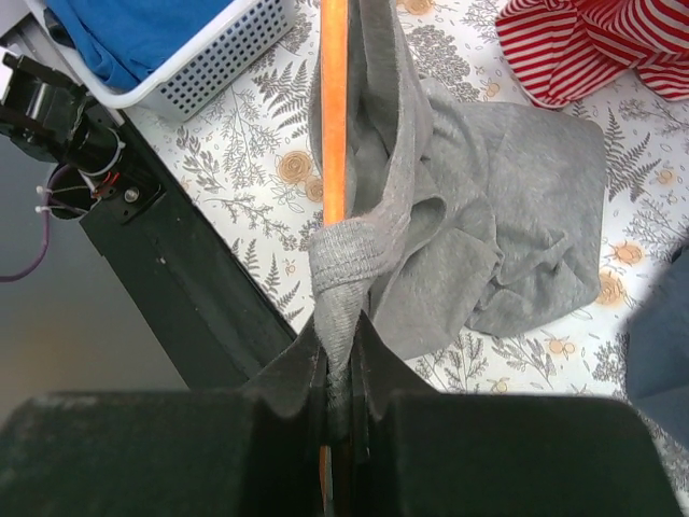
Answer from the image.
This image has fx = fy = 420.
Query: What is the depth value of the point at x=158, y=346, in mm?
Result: approximately 463 millimeters
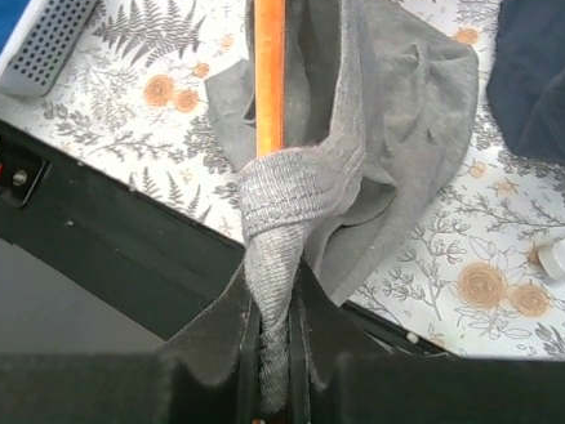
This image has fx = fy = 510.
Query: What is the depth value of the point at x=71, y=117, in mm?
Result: approximately 622 millimeters
